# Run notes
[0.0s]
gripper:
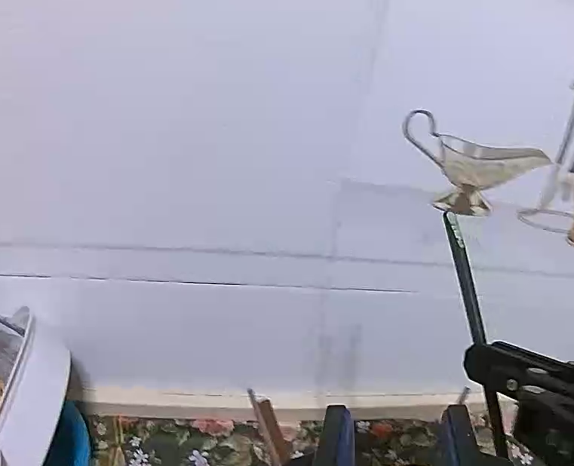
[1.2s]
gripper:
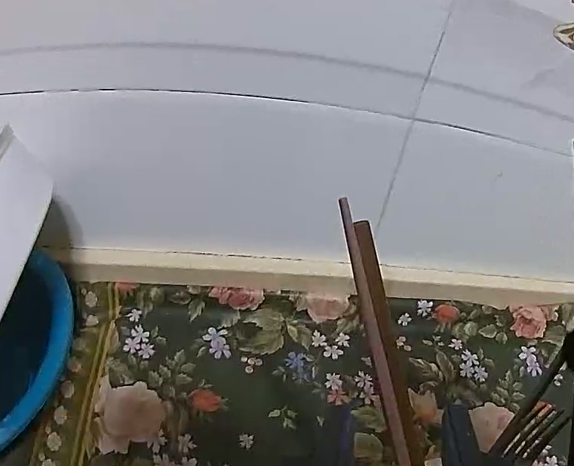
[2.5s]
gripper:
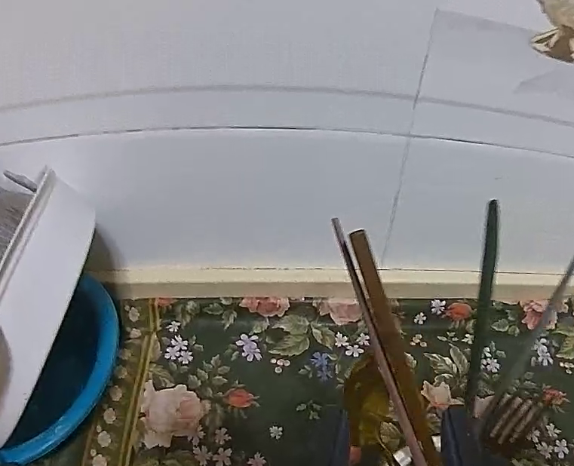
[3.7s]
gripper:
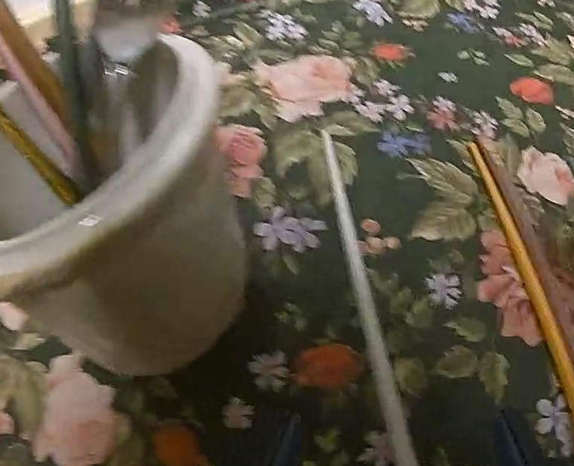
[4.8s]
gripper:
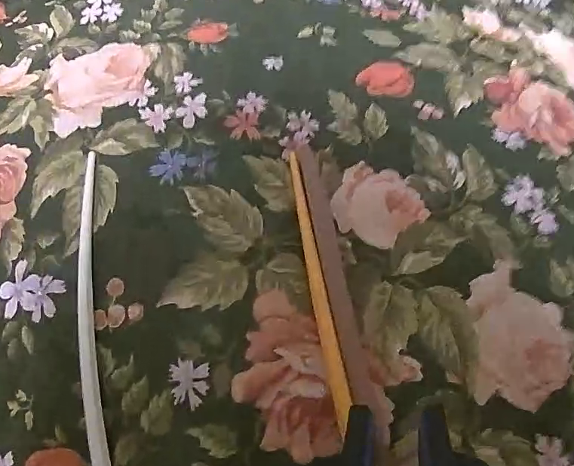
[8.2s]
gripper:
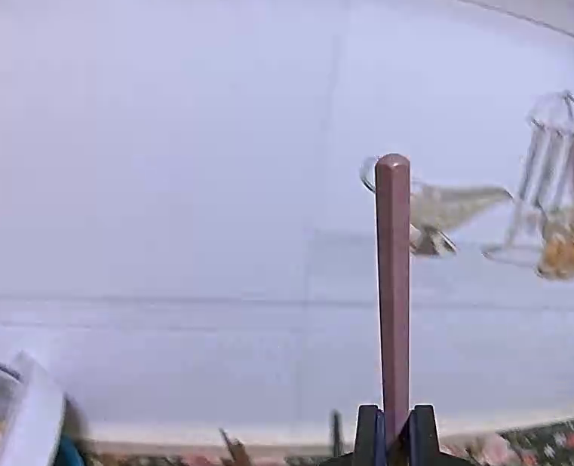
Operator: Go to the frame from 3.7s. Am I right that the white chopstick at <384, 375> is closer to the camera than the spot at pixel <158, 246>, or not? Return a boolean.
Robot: false
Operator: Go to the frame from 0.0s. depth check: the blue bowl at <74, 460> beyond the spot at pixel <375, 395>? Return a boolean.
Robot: false
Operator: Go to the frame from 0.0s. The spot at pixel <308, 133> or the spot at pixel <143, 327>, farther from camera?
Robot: the spot at pixel <143, 327>
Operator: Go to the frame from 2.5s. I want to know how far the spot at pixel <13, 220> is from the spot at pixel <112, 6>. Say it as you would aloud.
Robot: fifteen centimetres
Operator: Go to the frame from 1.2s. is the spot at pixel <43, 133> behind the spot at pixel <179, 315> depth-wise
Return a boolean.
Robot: false
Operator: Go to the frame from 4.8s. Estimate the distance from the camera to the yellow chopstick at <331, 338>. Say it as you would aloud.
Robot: fourteen centimetres
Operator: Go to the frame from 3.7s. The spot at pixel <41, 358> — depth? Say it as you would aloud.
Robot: eighteen centimetres
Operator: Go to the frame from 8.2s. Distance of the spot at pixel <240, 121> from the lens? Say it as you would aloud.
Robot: thirty-four centimetres
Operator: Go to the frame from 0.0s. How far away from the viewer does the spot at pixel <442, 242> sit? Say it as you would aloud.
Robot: thirty-eight centimetres
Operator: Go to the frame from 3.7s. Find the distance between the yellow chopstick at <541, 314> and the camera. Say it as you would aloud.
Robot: sixteen centimetres
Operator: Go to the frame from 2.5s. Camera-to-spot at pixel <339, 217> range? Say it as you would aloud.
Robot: thirty-seven centimetres
